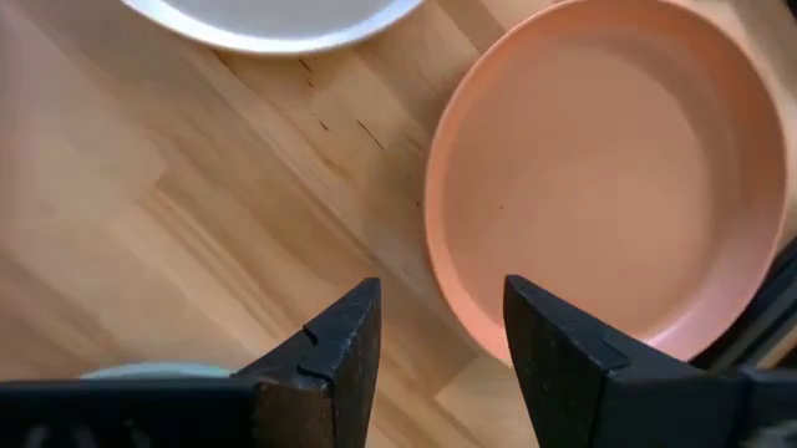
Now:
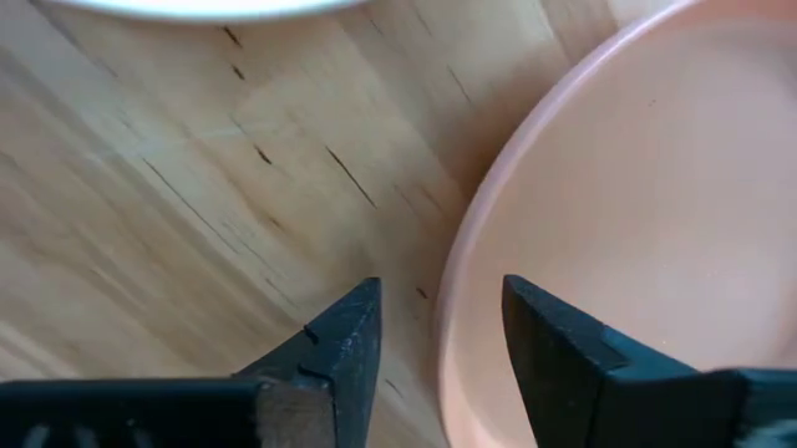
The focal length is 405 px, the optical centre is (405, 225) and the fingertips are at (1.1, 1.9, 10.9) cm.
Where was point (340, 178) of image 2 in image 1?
[364, 136]
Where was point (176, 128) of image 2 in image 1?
[281, 115]
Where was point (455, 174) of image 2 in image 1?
[428, 130]
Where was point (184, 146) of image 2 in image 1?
[286, 124]
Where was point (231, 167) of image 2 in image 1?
[308, 134]
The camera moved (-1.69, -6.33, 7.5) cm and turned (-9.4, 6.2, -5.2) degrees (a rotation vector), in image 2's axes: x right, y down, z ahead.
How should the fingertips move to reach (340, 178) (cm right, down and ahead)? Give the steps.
In image 1: (364, 136)
Lens distortion: small
Corrected for the turn = (364, 136) rotated by (9.4, -6.2, 5.2) degrees = (328, 55)
Shift in y = 55 - 178 = -123 px
Pixels from centre = 55 - 225 = -170 px
Depth = (focal length * move down - pixels from centre * move ahead) / shift = (405 * (-6.33) - (-170) * 7.5) / (-123) = (-2563.65 - (-1275)) / (-123) = -1288.65 / (-123) = 10.5 cm
Right of the camera = (x - centre x) * depth / focal length = (340 - 405) * 10.5 / 405 = -1.7 cm
Down from the camera = (y - centre y) * depth / focal length = (178 - 225) * 10.5 / 405 = -1.2 cm
Offset = (right, down, depth) - fingertips = (-1.7, -1.2, 10.5) - (1.1, 1.9, 10.9) = (-2.8, -3.1, -0.4) cm
Would closing now pinch that exact spot? no
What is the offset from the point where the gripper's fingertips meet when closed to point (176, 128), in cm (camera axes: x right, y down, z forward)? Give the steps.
In image 1: (281, 115)
Lens distortion: small
Corrected for the turn = (281, 115) rotated by (9.4, -6.2, 5.2) degrees = (236, 19)
Shift in y = 19 - 128 = -109 px
Pixels from centre = 19 - 225 = -206 px
Depth = (focal length * move down - pixels from centre * move ahead) / shift = (405 * (-6.33) - (-206) * 7.5) / (-109) = (-2563.65 - (-1545)) / (-109) = -1018.65 / (-109) = 9.3 cm
Right of the camera = (x - centre x) * depth / focal length = (176 - 405) * 9.3 / 405 = -5.3 cm
Down from the camera = (y - centre y) * depth / focal length = (128 - 225) * 9.3 / 405 = -2.2 cm
Offset = (right, down, depth) - fingertips = (-5.3, -2.2, 9.3) - (1.1, 1.9, 10.9) = (-6.4, -4.1, -1.6) cm
Would closing now pinch that exact spot? no
